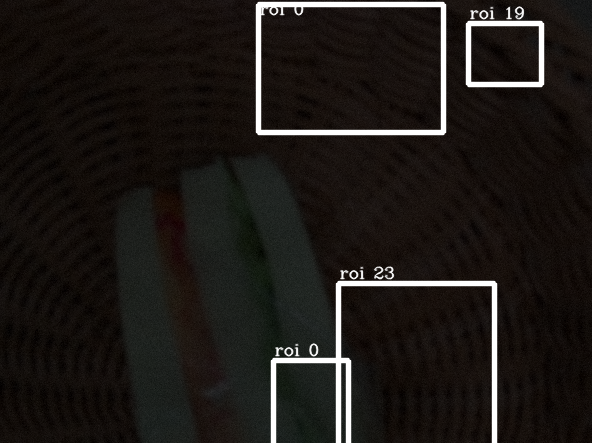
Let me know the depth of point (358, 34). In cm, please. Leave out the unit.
17.7
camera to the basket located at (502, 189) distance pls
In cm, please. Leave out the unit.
19.1
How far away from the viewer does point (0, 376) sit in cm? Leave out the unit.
21.9
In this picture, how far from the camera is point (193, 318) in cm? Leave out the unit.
14.9
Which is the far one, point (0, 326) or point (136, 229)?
point (0, 326)
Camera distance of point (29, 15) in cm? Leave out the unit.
18.2
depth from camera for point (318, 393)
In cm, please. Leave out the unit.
14.3
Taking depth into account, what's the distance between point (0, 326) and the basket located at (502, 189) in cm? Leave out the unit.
16.6
